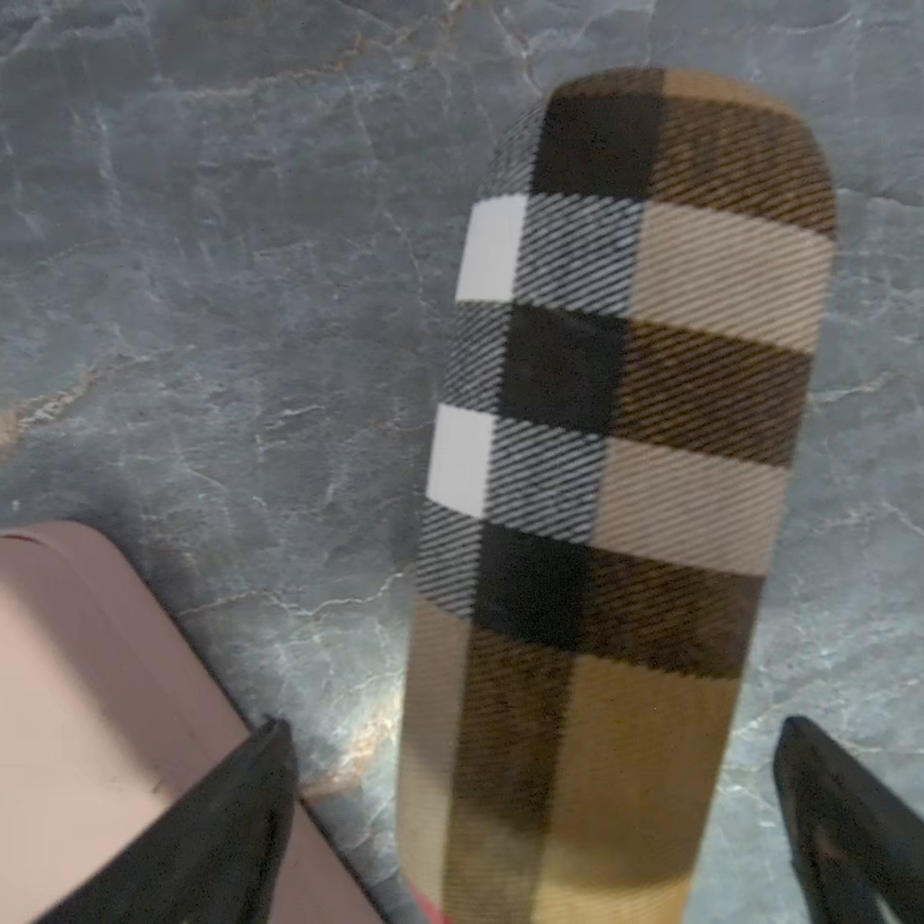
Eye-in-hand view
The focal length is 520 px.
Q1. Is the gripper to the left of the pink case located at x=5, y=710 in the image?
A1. no

